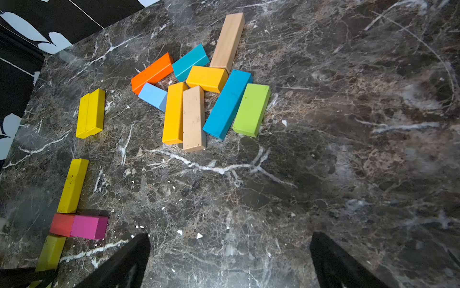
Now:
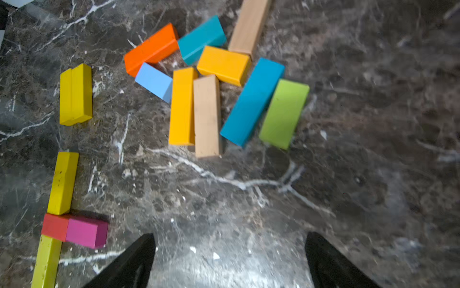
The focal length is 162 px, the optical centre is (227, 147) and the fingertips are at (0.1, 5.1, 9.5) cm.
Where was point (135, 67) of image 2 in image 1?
[139, 87]
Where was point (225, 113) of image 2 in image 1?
[207, 114]
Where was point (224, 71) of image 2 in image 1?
[206, 82]
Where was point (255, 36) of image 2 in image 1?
[229, 55]
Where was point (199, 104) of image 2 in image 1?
[187, 108]
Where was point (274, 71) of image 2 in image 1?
[244, 78]
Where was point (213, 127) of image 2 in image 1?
[197, 124]
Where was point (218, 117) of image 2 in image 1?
[201, 117]
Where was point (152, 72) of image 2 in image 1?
[152, 89]
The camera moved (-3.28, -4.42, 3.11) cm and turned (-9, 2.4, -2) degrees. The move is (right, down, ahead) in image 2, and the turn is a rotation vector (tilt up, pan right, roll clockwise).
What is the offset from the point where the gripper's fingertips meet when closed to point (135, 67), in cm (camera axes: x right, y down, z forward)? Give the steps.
Same point in image 1: (139, 87)
Lens distortion: small
Corrected for the turn = (139, 87) rotated by (9, -2.4, 2) degrees = (125, 50)
Parallax in y = 50 - 67 = -17 px
Pixels from centre = 50 - 147 = -97 px
Depth = (focal length * move down - pixels from centre * move ahead) / parallax = (162 * (-4.42) - (-97) * 3.11) / (-17) = (-716.04 - (-301.67)) / (-17) = -414.37 / (-17) = 24.4 cm
Right of the camera: about -13.9 cm
Down from the camera: about -11.3 cm
Offset = (right, down, depth) - fingertips = (-13.9, -11.3, 24.4) - (0.1, 5.1, 9.5) = (-14.0, -16.4, 14.9) cm
Between the fingers? no
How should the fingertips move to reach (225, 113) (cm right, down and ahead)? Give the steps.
Same point in image 1: (207, 114)
Lens distortion: small
Corrected for the turn = (207, 114) rotated by (9, -2.4, 2) degrees = (201, 85)
Parallax in y = 85 - 113 = -28 px
Pixels from centre = 85 - 147 = -62 px
Depth = (focal length * move down - pixels from centre * move ahead) / parallax = (162 * (-4.42) - (-62) * 3.11) / (-28) = (-716.04 - (-192.82)) / (-28) = -523.22 / (-28) = 18.7 cm
Right of the camera: about -0.3 cm
Down from the camera: about -3.7 cm
Offset = (right, down, depth) - fingertips = (-0.3, -3.7, 18.7) - (0.1, 5.1, 9.5) = (-0.4, -8.8, 9.2) cm
Between the fingers? no
